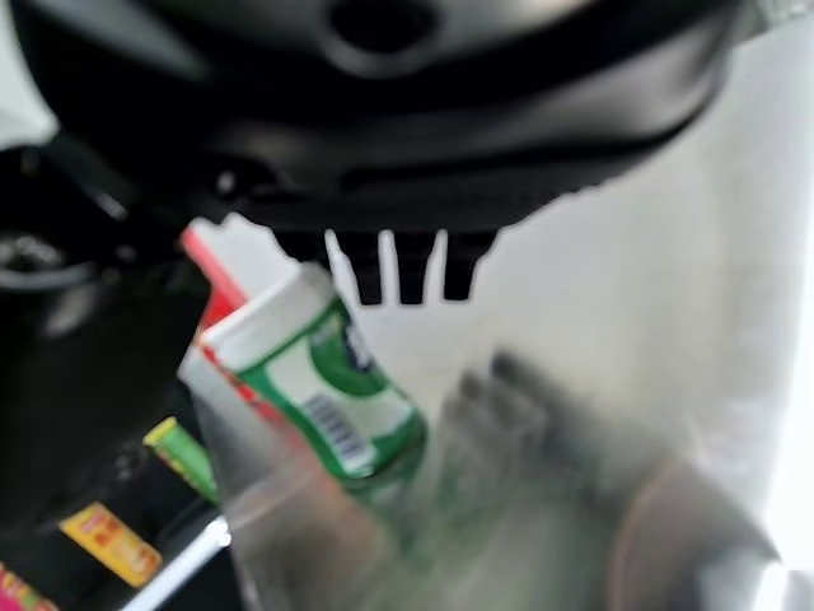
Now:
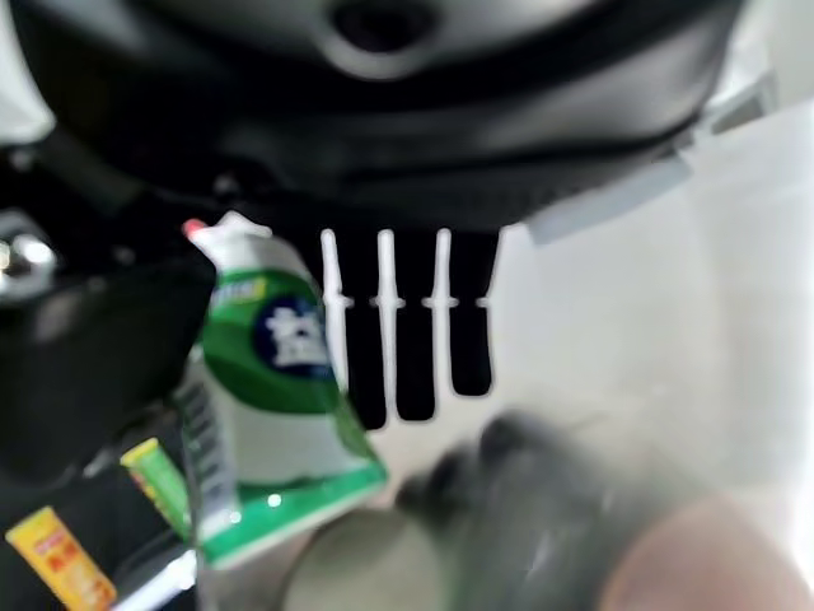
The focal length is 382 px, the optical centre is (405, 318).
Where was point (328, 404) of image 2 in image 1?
moved
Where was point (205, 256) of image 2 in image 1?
moved
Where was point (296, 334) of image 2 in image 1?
moved
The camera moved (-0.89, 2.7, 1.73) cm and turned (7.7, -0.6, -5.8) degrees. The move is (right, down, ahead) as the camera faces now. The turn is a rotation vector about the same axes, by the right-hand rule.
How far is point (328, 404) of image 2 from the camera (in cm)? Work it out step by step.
Same point in image 1: it moved, so can't triangulate
Depth by eye ≈ 11.3 cm
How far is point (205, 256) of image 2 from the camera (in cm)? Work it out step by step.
Same point in image 1: it moved, so can't triangulate
Depth by eye ≈ 8.0 cm
